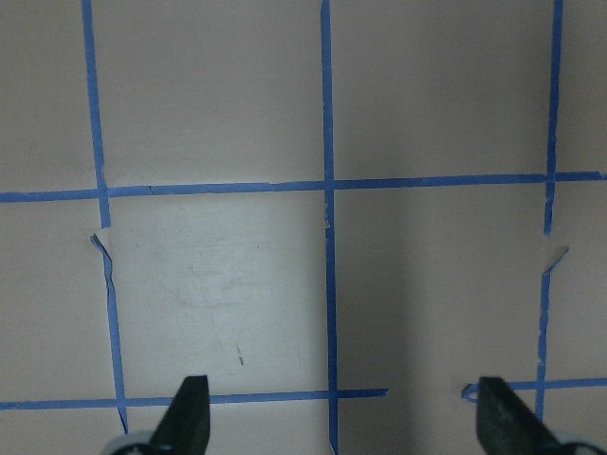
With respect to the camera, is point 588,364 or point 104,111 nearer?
point 104,111

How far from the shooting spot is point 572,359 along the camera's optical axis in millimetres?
507

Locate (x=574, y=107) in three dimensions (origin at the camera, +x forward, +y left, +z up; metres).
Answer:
(0.468, -0.286, 0.128)

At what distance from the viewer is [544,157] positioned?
0.475 metres

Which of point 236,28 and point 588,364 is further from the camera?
point 588,364

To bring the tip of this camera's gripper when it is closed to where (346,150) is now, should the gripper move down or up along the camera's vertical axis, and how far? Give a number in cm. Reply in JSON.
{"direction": "up", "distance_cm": 14.0}

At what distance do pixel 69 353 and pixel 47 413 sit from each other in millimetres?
79

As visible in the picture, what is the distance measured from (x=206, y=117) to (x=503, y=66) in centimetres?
31.6

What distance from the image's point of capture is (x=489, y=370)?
19.93 inches

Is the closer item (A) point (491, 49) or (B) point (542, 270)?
(A) point (491, 49)

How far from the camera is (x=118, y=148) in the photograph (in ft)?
1.512

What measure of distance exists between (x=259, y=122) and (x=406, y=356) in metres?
0.308

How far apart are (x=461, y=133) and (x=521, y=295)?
7.69 inches

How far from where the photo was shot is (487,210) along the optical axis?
1.578 ft

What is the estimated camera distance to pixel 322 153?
0.467 metres

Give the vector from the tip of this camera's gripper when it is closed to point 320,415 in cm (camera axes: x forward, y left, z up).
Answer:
(34.8, -0.3, -16.1)

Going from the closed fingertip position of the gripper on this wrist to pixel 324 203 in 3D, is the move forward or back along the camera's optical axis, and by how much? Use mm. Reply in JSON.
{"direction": "forward", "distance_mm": 314}

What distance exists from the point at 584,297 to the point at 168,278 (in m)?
0.469

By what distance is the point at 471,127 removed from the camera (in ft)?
1.536

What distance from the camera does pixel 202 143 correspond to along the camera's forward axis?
462 millimetres

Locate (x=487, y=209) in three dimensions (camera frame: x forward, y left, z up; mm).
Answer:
(481, -196, 18)

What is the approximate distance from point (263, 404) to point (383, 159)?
308mm

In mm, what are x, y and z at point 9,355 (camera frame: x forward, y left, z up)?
(489, 335, -145)

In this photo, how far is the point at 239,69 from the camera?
45.2 centimetres

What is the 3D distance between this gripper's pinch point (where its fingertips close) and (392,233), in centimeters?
33.5
